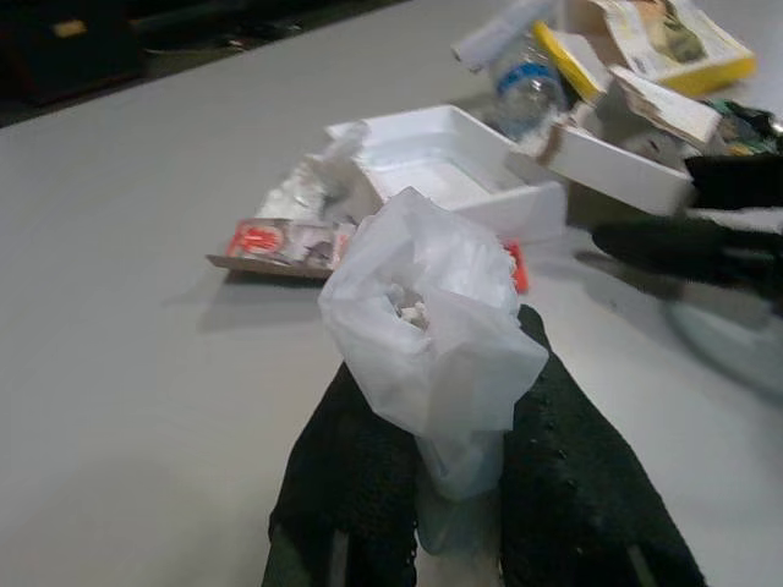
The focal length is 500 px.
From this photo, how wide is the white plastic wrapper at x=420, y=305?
3.6 cm

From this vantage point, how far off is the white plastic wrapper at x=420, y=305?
6.9 cm

